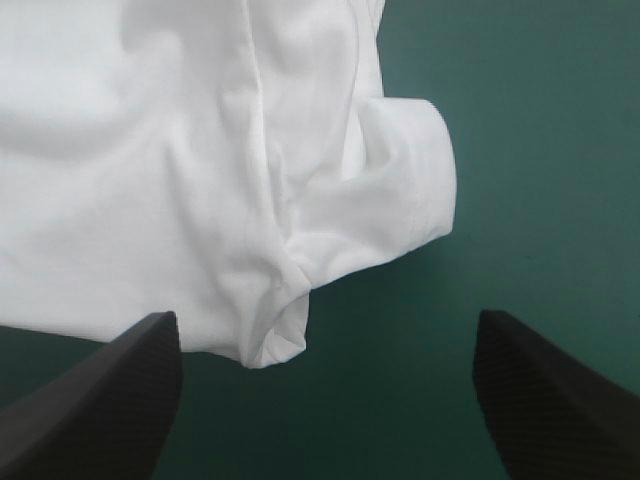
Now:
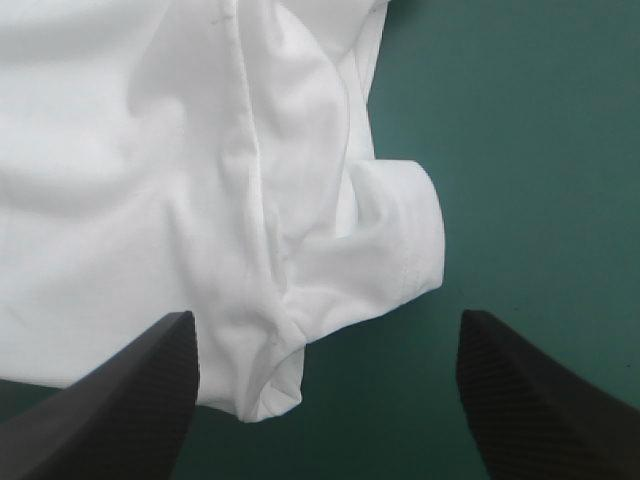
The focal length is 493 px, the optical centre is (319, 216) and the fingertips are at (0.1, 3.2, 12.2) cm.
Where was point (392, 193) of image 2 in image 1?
[403, 133]
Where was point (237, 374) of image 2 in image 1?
[240, 320]
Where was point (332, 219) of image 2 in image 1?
[338, 160]
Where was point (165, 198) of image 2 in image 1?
[163, 139]
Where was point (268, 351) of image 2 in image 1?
[272, 297]
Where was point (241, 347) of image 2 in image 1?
[244, 293]
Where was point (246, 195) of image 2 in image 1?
[248, 135]
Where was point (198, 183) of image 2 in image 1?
[197, 123]
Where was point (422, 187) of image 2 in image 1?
[434, 127]
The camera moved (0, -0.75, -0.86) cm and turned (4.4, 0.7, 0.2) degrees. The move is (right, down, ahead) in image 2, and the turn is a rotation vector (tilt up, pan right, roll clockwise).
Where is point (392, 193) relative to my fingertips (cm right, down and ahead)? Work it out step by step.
In image 1: (403, 133)
Lens distortion: small
With the camera's turn undone = (403, 133) rotated by (-4.4, -0.7, -0.2) degrees = (396, 171)
Disparity in y = 171 - 193 = -22 px
Pixels from centre = 171 - 216 = -45 px
Depth = (focal length · move down - pixels from centre · move ahead) / disparity = (493 · (-0.75) - (-45) · (-0.86)) / (-22) = (-369.75 - 38.7) / (-22) = -408.45 / (-22) = 18.6 cm
Right of the camera = (x - centre x) · depth / focal length = (392 - 319) · 18.6 / 493 = 2.8 cm
Down from the camera = (y - centre y) · depth / focal length = (193 - 216) · 18.6 / 493 = -0.9 cm
From the fingertips = (right, down, depth) - fingertips = (2.8, -0.9, 18.6) - (0.1, 3.2, 12.2) = (2.7, -4.1, 6.4) cm
If I closed now, would that point be between the fingertips? no
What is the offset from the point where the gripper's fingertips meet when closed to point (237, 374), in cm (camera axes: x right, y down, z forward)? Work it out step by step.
In image 1: (240, 320)
Lens distortion: small
With the camera's turn undone = (240, 320) rotated by (-4.4, -0.7, -0.2) degrees = (233, 361)
Disparity in y = 361 - 374 = -13 px
Pixels from centre = 361 - 216 = 145 px
Depth = (focal length · move down - pixels from centre · move ahead) / disparity = (493 · (-0.75) - 145 · (-0.86)) / (-13) = (-369.75 - (-124.7)) / (-13) = -245.05 / (-13) = 18.9 cm
Right of the camera = (x - centre x) · depth / focal length = (237 - 319) · 18.9 / 493 = -3.1 cm
Down from the camera = (y - centre y) · depth / focal length = (374 - 216) · 18.9 / 493 = 6.1 cm
From the fingertips = (right, down, depth) - fingertips = (-3.1, 6.1, 18.9) - (0.1, 3.2, 12.2) = (-3.2, 2.9, 6.7) cm
If I closed now, would that point be between the fingertips? no
